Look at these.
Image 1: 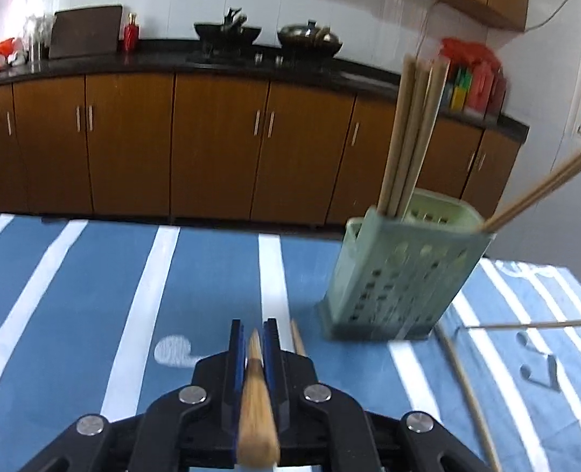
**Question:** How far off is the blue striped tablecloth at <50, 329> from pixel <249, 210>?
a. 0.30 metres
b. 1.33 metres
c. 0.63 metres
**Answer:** b

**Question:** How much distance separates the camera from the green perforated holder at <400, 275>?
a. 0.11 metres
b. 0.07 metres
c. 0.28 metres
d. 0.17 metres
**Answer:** c

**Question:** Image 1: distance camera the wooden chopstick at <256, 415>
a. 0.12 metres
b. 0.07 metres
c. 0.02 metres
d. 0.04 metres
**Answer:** b

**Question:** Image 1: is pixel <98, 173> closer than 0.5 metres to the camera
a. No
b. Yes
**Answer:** a

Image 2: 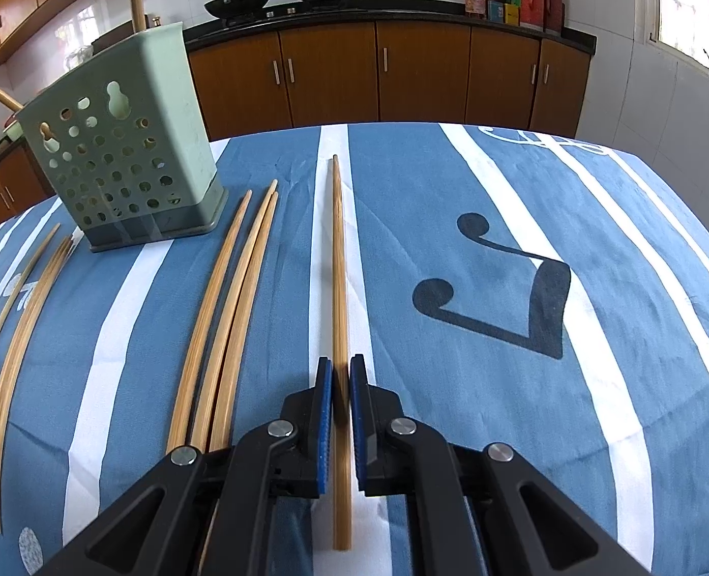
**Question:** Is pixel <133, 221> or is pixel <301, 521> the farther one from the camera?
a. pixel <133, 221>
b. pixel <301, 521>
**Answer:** a

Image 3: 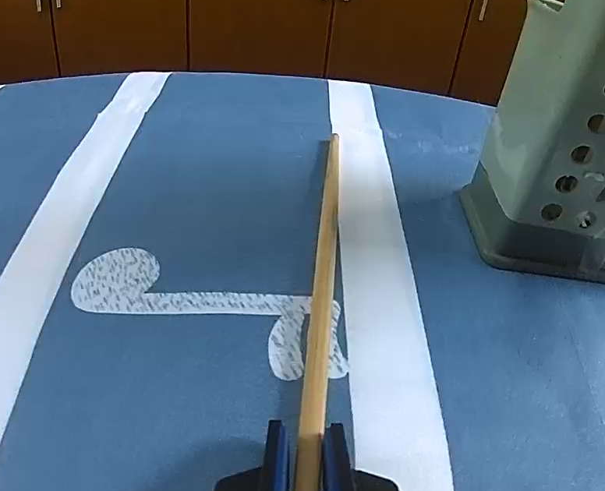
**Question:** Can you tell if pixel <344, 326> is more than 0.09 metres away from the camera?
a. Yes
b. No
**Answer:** a

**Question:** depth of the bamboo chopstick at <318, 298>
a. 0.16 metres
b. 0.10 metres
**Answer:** a

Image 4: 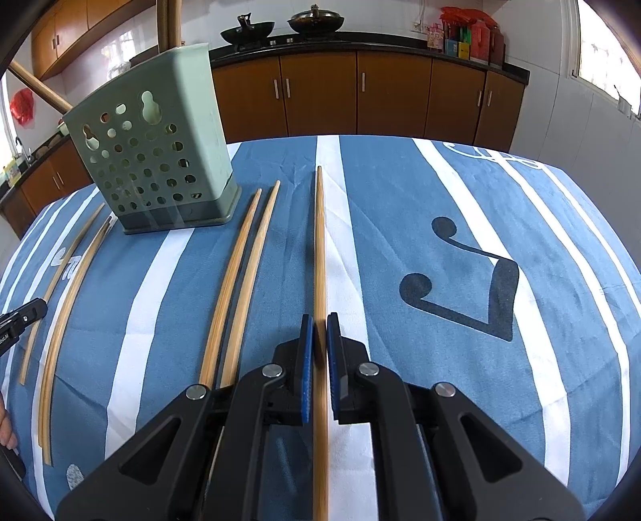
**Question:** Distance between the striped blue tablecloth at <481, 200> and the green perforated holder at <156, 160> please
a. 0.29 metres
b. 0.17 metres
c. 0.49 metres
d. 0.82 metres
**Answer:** a

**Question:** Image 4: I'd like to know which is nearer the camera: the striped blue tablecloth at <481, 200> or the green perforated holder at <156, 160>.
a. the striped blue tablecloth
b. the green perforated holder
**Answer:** b

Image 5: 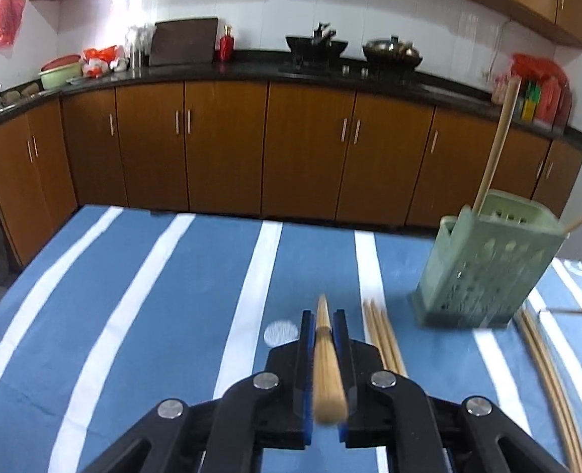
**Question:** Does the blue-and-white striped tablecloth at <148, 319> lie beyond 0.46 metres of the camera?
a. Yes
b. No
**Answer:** b

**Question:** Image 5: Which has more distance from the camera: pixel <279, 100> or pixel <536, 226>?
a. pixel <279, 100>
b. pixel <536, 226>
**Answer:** a

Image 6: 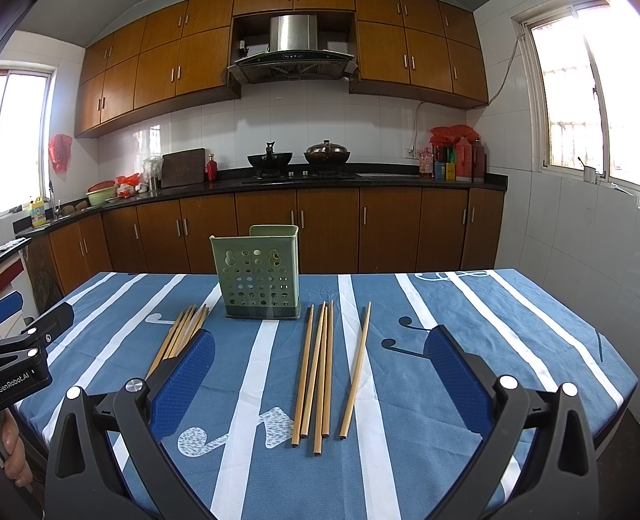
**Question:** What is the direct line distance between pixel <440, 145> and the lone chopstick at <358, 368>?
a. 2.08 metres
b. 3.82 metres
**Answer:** a

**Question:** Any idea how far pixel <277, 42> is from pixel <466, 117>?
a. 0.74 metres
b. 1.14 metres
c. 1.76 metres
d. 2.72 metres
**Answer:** c

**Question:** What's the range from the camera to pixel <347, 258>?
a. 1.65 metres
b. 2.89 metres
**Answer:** a

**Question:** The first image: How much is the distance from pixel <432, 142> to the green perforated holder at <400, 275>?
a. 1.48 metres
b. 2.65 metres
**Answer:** a

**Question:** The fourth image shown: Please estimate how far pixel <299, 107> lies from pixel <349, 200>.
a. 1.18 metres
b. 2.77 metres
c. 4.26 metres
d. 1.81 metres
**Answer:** a

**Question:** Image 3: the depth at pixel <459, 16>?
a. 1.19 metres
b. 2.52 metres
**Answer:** a

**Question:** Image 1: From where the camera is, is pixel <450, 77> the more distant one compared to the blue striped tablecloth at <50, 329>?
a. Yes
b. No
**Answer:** a

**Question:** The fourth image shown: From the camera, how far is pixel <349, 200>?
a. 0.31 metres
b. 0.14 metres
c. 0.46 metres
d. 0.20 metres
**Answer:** d

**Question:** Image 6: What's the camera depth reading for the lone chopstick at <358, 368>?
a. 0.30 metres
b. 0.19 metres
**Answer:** a

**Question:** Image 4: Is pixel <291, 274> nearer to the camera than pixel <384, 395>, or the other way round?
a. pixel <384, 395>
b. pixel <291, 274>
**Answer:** a

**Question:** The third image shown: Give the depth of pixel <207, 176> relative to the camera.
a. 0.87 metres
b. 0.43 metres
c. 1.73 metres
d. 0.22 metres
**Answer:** d

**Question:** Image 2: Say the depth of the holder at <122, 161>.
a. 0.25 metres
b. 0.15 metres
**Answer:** b

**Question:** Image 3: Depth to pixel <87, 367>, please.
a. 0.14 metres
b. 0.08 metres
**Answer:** a

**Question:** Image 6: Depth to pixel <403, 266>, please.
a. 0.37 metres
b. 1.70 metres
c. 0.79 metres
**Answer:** b

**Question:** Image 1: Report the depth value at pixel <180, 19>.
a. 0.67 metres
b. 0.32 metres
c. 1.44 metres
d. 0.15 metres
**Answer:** c

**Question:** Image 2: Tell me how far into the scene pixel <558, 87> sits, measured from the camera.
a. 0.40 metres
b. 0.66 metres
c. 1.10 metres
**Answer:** c

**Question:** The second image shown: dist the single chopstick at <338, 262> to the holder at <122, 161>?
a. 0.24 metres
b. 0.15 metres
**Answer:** b

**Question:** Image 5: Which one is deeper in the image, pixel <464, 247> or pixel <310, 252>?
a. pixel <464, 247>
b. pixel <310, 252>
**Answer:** b

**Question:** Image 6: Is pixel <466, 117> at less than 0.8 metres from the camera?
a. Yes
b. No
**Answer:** b

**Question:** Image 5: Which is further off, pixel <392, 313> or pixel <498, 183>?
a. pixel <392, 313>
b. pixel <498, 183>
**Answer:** b

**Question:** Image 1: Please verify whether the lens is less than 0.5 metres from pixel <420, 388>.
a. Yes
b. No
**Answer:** a

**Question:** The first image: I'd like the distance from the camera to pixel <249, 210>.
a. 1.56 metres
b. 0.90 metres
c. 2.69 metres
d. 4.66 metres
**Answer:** a

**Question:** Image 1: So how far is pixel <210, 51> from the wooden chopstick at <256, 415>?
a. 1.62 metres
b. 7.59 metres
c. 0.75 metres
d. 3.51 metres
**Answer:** a

